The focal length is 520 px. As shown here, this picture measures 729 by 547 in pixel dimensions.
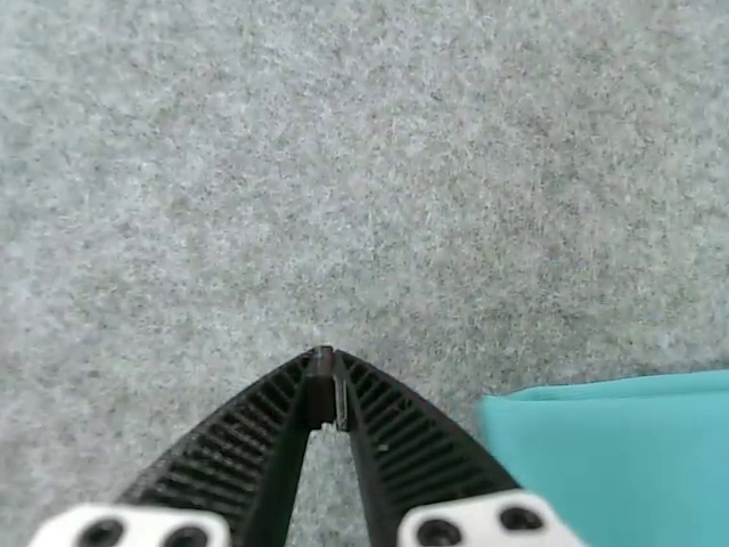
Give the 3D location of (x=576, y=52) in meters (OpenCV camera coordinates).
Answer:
(0.078, -0.075, 0.183)

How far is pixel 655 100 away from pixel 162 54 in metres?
0.168

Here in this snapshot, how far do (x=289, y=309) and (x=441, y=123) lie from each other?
0.079 metres

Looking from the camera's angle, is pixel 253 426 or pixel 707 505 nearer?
pixel 253 426

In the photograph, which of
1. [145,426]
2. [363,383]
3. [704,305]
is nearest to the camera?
[363,383]

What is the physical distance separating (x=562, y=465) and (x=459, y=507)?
0.302 feet

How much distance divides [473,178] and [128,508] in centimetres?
13.6

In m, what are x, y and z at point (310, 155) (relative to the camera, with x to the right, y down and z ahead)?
(-0.014, -0.036, 0.165)

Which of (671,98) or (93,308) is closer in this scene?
(93,308)

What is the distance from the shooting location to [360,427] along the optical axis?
0.328ft

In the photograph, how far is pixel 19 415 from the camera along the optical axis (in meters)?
0.144

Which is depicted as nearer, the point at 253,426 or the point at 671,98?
the point at 253,426

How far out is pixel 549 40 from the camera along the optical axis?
0.182 metres

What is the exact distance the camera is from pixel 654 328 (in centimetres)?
17.2

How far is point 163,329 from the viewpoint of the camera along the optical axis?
152 millimetres

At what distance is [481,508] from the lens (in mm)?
75

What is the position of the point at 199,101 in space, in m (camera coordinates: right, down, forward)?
(-0.048, -0.052, 0.163)

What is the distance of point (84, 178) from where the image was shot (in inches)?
6.09

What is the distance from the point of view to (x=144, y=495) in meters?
0.081

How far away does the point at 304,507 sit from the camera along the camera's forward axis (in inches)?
5.89

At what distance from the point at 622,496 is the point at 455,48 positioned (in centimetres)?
15.2

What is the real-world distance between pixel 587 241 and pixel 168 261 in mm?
134

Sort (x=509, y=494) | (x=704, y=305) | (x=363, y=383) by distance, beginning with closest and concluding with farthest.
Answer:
(x=509, y=494) → (x=363, y=383) → (x=704, y=305)
